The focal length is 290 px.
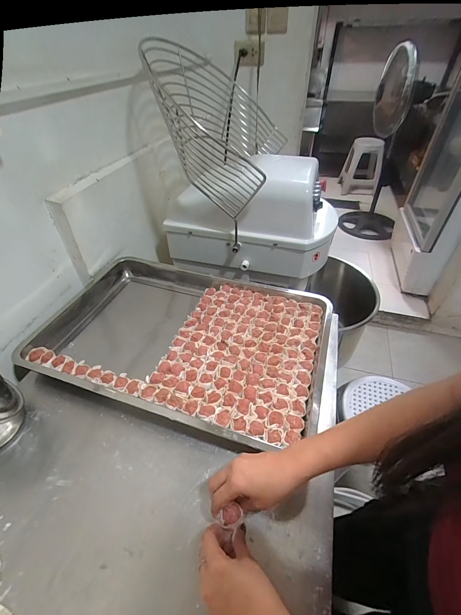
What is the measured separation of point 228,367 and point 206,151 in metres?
0.519

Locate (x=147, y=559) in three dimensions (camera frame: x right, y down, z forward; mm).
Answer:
(-108, 329, 378)

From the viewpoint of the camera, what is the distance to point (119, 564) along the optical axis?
375 millimetres

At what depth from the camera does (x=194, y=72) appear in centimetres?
90.4

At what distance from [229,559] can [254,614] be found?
0.051m

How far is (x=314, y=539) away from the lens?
393mm

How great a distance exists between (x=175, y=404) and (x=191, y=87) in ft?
3.141

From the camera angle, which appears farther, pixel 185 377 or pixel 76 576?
pixel 185 377

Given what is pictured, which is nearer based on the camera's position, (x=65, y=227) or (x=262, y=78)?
(x=65, y=227)

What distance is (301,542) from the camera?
0.390 m

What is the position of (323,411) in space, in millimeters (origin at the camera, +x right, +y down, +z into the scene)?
(172, 193, 537)

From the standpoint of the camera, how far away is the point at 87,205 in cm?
70.5

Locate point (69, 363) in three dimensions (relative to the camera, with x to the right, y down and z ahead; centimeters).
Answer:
(-31.7, 11.0, 57.1)

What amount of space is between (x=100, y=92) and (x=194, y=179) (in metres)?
0.290

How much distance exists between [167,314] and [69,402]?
0.917ft

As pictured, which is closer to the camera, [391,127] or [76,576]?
[76,576]

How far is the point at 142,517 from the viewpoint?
413mm

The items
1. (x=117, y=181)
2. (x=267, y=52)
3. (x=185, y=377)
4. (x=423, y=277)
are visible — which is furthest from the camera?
(x=423, y=277)

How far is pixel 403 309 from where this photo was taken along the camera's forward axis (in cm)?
168.8

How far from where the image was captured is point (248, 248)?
87.8 cm

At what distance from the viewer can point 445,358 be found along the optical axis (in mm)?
1541

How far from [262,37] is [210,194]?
3.265 ft

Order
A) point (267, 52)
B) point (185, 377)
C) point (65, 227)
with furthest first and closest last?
point (267, 52) > point (65, 227) > point (185, 377)
